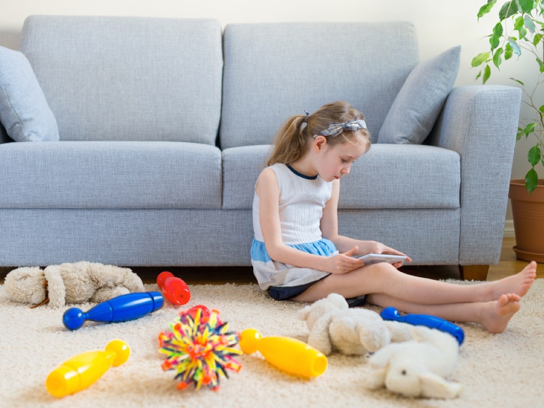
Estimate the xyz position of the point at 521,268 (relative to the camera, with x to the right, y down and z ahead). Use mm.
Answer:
(951, 246, 2103)

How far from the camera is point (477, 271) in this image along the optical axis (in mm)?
1870

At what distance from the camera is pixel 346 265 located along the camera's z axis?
1411mm

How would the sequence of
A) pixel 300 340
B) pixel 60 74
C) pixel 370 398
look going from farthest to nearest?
pixel 60 74 > pixel 300 340 > pixel 370 398

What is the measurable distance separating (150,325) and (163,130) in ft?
3.82

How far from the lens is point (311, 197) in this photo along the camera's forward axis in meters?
1.62

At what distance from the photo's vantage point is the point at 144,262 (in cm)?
180

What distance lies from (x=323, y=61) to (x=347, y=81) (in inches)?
5.4

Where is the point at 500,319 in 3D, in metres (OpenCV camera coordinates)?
(0.52, 0.26, 1.24)

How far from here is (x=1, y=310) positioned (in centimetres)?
148

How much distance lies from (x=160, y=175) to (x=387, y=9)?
61.4 inches

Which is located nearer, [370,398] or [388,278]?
[370,398]

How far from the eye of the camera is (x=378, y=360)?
0.99 metres

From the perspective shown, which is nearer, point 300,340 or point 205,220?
point 300,340

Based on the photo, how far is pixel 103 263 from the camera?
180 cm

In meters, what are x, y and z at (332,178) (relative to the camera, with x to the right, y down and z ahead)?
(0.17, -0.07, 1.52)

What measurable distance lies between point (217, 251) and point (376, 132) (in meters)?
0.95

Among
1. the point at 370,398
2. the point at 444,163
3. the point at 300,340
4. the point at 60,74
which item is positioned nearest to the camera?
the point at 370,398

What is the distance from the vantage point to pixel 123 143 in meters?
1.84

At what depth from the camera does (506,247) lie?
2.52 m

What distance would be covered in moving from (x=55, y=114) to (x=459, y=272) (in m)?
1.72

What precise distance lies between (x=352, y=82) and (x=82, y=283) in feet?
4.67

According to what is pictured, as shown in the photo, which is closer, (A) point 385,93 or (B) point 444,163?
(B) point 444,163
